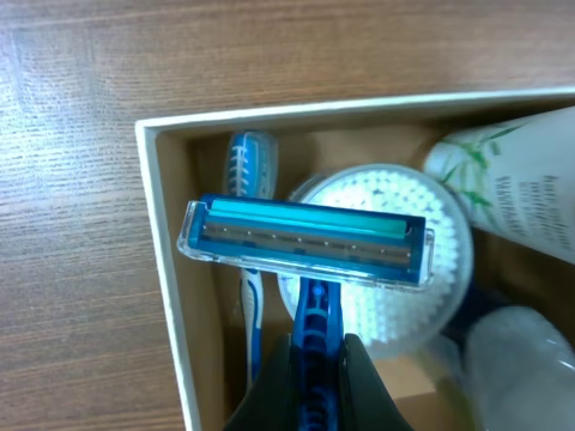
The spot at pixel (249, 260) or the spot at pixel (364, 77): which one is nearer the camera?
The spot at pixel (249, 260)
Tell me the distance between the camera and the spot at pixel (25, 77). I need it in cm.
Approx. 21.6 centimetres
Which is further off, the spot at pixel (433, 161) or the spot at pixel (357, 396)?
The spot at pixel (433, 161)
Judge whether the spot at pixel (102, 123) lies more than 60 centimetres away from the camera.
No
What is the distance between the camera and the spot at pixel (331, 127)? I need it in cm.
Approx. 21.1 centimetres
